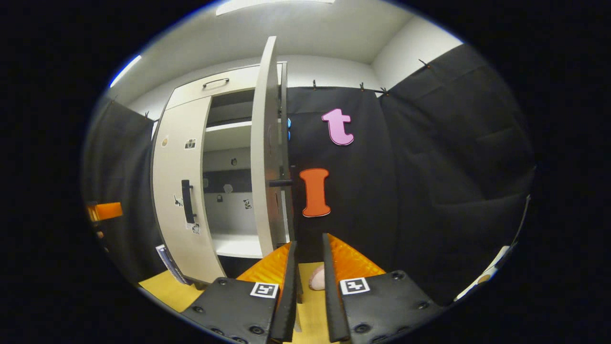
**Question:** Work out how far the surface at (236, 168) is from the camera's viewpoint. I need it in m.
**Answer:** 0.698

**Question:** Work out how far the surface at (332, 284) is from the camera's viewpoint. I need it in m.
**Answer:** 0.062

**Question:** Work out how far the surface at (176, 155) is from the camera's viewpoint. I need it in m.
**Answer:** 0.349

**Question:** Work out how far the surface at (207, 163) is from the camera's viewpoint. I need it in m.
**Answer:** 0.677

